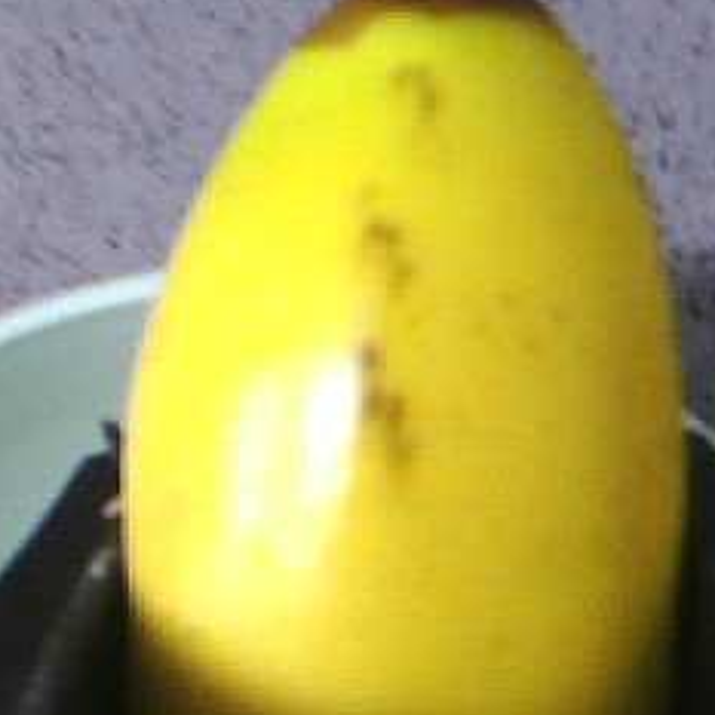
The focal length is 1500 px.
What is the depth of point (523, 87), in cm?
10.2
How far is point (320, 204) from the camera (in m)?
0.096
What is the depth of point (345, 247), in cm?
9.4
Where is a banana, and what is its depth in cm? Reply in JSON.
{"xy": [403, 526], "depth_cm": 8.7}
